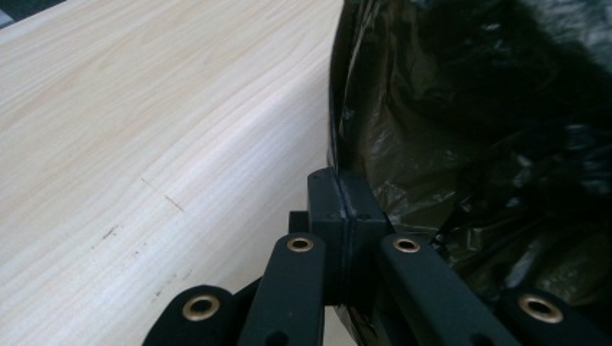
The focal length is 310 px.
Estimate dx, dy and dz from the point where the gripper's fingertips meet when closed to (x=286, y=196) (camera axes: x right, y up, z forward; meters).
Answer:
(-0.025, -0.011, 0.136)

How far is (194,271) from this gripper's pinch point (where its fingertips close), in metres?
0.147

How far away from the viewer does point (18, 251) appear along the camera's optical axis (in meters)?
0.212

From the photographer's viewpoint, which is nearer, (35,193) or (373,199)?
(373,199)

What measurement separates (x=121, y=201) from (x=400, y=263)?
0.764 feet

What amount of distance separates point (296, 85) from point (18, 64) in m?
0.265

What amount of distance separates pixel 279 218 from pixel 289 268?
0.581 ft

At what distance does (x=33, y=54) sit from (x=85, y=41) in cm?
4.7

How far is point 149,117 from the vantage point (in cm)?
27.6

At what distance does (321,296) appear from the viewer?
5.7 cm

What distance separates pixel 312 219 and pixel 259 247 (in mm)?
157

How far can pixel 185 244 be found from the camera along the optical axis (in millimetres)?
224

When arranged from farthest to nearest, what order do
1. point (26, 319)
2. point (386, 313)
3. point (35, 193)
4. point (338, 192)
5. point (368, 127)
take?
point (35, 193) → point (26, 319) → point (368, 127) → point (338, 192) → point (386, 313)

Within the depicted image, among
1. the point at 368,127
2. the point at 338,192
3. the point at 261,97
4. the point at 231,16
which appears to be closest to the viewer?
the point at 338,192

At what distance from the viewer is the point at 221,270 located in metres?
0.218

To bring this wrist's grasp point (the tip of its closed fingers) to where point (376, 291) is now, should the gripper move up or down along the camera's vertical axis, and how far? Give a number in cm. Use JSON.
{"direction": "down", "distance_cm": 2.3}

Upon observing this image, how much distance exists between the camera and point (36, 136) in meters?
0.258

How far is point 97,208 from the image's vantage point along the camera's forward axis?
23.1cm

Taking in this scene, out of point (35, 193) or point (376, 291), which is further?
point (35, 193)

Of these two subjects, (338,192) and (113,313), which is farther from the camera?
(113,313)

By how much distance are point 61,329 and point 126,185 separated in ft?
0.332

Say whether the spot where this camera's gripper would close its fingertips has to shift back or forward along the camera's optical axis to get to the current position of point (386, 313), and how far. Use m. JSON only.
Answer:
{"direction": "back", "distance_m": 0.042}

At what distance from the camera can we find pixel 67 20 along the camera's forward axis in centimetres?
33.1

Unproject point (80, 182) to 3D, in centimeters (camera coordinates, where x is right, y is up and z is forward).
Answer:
(-17.5, -0.7, 24.0)

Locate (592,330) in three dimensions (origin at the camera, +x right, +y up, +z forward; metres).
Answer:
(0.047, -0.026, 0.051)

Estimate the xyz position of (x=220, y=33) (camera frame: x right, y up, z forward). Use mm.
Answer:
(-93, 152, 339)

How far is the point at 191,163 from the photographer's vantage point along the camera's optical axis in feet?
0.841
